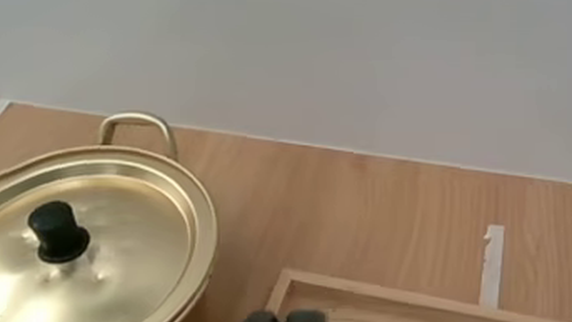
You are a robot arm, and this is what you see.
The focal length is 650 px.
Which way should the camera pan to push the black knob out of the frame as quickly as possible: left or right? right
In photo terms, if a rope tied to the black knob is pulled rightwards, does the black knob move toward the centre or away from the centre? toward the centre
